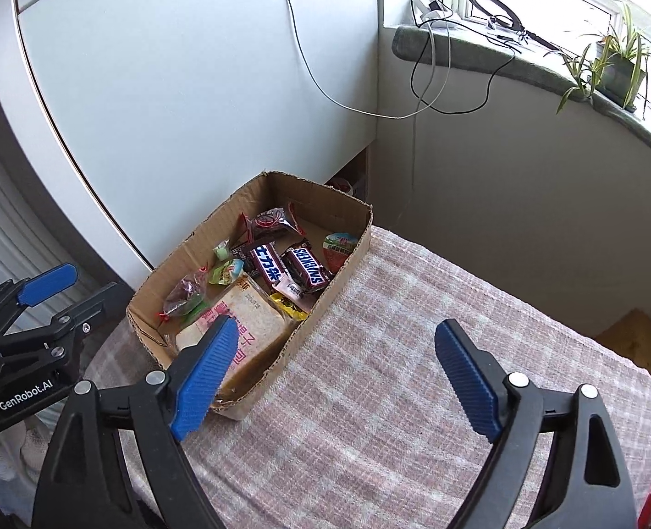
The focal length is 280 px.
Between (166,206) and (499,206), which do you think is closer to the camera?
(166,206)

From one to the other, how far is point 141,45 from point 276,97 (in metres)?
0.234

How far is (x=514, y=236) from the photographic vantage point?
1.995ft

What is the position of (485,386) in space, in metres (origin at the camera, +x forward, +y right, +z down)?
(0.069, 0.047, 0.037)

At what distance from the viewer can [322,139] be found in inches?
20.79

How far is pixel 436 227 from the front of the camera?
76.5 cm

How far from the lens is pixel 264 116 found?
14.98 inches

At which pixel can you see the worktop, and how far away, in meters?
[401, 368], 0.263 meters

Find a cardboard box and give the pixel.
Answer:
(332, 294)

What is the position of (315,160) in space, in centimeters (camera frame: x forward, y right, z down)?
(54.7, -2.1, -21.0)

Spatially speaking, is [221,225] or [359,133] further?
[359,133]

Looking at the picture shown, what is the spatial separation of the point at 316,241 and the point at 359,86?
15.84 inches

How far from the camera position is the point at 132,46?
17.0 cm

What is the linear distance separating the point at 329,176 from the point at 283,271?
0.379 m

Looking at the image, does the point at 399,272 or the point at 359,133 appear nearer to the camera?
the point at 399,272

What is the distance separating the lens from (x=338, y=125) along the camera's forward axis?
1.779 ft

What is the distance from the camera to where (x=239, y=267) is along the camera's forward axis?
1.038ft

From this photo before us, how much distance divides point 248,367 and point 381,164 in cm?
67.4

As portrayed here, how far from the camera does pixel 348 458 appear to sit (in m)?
0.216
